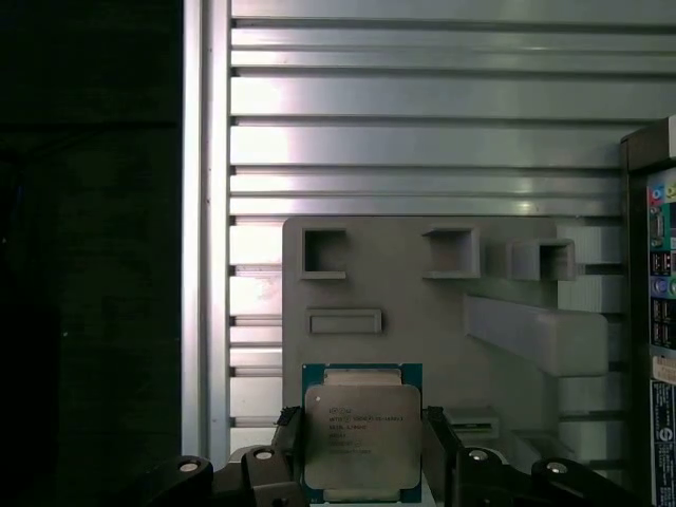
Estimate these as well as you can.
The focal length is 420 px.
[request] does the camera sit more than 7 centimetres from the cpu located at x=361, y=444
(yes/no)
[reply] Yes.
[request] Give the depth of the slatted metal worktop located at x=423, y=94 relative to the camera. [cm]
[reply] The camera is 33.7 centimetres from the slatted metal worktop located at x=423, y=94.
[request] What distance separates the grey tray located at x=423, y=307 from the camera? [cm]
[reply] Depth: 32.7 centimetres.
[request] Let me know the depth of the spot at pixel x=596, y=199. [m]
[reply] Maybe 0.339 metres.
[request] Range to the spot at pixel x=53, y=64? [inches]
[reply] I'd say 45.5 inches.
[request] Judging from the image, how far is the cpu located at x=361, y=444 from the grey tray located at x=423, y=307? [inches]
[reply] 7.4 inches
